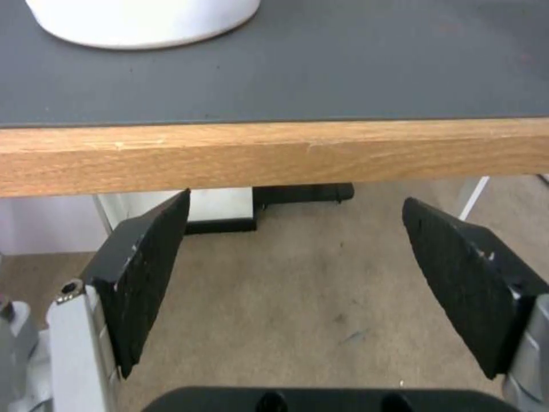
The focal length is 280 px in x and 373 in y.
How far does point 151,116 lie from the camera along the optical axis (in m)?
0.145

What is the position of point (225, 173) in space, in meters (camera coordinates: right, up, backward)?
(-0.025, 0.014, -0.145)

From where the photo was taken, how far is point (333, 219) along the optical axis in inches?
46.17

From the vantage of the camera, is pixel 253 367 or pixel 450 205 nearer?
pixel 253 367

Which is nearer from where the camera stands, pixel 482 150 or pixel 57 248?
pixel 482 150

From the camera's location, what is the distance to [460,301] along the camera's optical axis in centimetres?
9.0

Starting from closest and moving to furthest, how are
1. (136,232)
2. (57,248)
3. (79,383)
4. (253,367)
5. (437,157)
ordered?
(79,383) → (136,232) → (437,157) → (253,367) → (57,248)

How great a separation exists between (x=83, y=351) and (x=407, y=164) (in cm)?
15.3

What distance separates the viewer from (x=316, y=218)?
1174 millimetres

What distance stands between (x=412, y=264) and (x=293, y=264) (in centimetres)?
45.1

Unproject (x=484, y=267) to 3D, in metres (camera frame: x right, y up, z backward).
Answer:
(0.061, -0.013, -0.080)

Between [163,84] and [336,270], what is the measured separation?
0.944 metres

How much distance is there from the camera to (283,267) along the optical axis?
1.036 metres

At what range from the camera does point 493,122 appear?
0.508 ft

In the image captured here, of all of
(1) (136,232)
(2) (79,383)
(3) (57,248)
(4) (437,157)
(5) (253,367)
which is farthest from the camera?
(3) (57,248)

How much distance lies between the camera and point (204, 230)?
111.4cm

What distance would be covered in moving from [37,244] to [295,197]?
101.8 cm

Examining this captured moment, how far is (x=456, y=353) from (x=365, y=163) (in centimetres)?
94.2

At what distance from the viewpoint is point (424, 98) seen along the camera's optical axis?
0.549ft

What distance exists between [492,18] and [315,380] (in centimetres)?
76.1

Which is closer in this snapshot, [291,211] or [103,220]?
[103,220]

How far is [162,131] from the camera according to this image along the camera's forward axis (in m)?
0.138

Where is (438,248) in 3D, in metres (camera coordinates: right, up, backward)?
(0.059, -0.011, -0.099)
